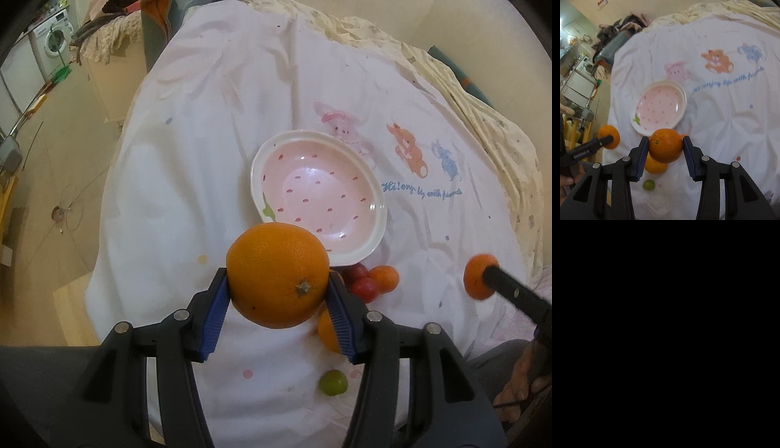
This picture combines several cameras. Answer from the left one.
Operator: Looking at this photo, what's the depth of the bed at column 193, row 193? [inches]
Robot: 8.4 inches
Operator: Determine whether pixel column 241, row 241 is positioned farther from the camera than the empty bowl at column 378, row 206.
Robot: Nope
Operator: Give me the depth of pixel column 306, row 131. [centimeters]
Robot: 29.3 centimeters
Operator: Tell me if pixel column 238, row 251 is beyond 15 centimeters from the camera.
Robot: Nope
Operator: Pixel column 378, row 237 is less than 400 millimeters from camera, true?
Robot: Yep
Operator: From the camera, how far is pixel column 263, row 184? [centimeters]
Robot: 25.6 centimeters
